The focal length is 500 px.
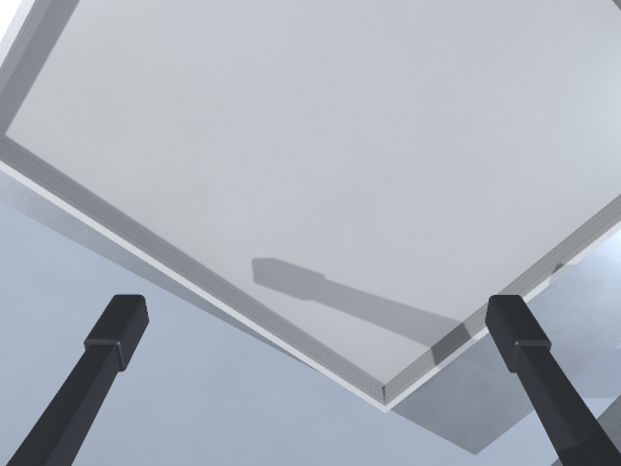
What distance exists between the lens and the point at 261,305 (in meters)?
0.218

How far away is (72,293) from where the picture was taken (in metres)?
0.219

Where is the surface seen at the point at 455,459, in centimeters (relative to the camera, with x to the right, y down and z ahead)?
(7.9, 12.3, 27.1)

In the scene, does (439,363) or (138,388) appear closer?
(439,363)

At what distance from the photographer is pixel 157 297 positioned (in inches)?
8.66

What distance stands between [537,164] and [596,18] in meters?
0.051

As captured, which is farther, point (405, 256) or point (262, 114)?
point (405, 256)

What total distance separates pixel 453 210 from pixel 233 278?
9.5 centimetres

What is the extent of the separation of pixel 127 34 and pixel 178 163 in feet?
0.153

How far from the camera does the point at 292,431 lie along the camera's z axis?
0.854 feet

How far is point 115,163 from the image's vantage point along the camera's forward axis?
0.187m

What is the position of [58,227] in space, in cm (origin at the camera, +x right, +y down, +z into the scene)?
(-10.3, -0.2, 20.3)

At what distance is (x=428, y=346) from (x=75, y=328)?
16.3 cm

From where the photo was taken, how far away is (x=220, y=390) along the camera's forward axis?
9.70 inches

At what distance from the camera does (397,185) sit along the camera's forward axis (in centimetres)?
19.1

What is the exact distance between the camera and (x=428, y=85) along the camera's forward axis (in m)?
0.173

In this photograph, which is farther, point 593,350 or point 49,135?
point 593,350
